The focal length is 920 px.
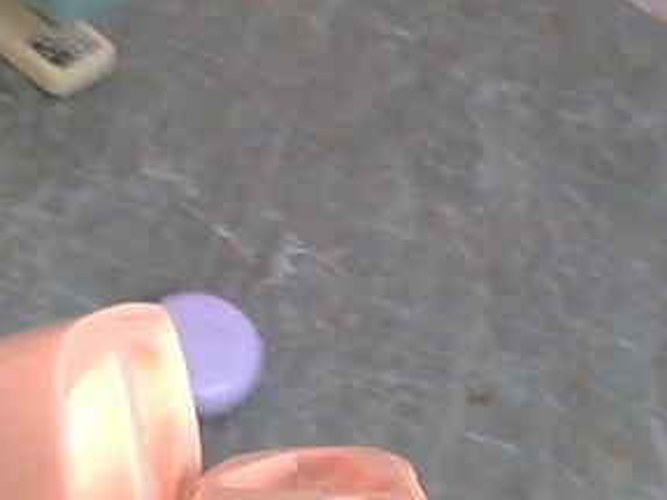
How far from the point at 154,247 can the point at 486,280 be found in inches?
6.02

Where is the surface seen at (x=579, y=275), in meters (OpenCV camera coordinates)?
(0.119, 0.013, 0.446)

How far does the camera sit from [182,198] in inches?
15.82

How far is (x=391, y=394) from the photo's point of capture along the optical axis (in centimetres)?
37.0

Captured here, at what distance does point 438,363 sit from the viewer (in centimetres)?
38.6

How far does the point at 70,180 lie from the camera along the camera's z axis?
39.0 cm

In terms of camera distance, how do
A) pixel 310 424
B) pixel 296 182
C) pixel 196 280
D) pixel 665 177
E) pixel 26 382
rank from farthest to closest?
pixel 665 177 → pixel 296 182 → pixel 196 280 → pixel 310 424 → pixel 26 382

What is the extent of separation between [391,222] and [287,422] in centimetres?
12.2

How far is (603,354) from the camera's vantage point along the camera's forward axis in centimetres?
41.8

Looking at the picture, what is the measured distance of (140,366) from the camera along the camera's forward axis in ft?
0.269

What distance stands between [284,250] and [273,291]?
2.4 centimetres

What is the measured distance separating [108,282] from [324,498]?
1.005ft

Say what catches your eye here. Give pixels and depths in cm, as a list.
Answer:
- lid (49, 463): 6.1 cm

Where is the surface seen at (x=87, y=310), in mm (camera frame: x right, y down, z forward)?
(-96, 24, 353)

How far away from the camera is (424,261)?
0.421 m

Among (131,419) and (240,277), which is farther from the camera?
(240,277)

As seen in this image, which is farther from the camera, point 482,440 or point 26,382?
point 482,440

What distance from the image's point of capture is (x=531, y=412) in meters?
0.385
